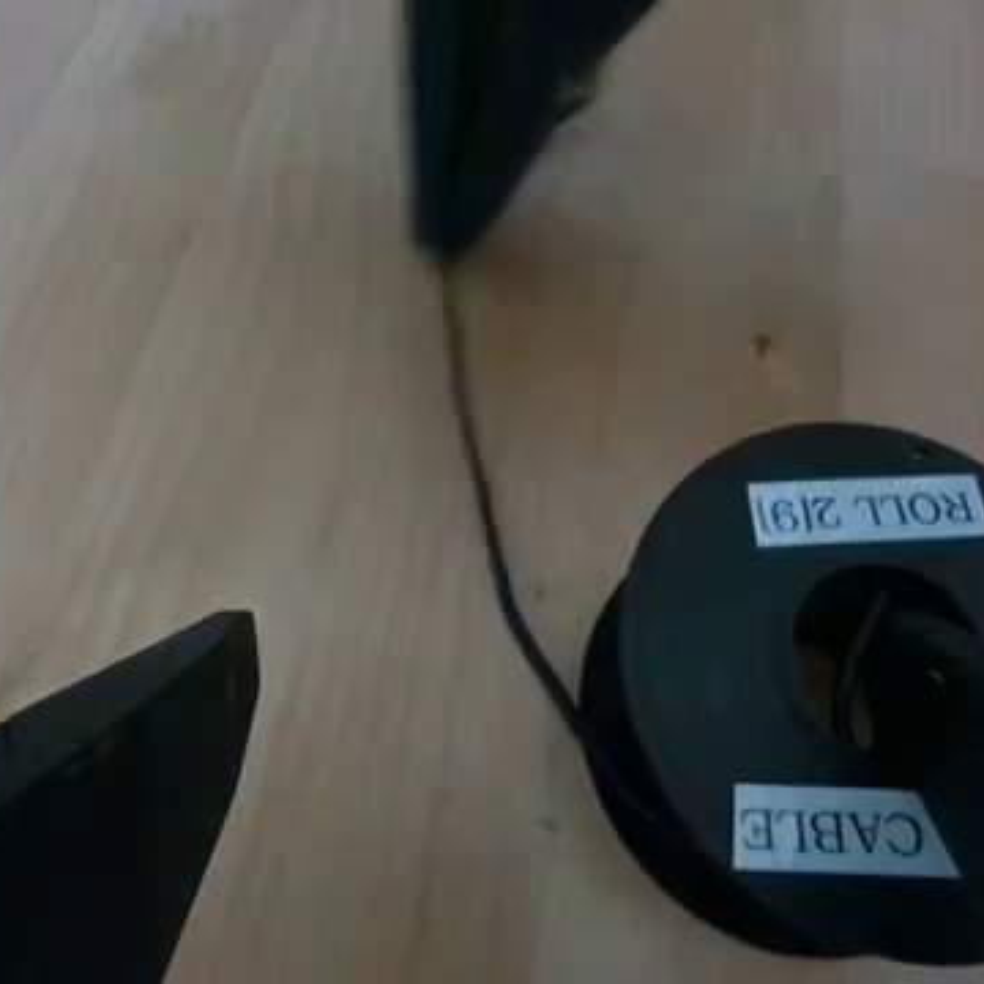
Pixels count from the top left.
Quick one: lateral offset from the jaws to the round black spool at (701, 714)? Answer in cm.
1.4 centimeters right.
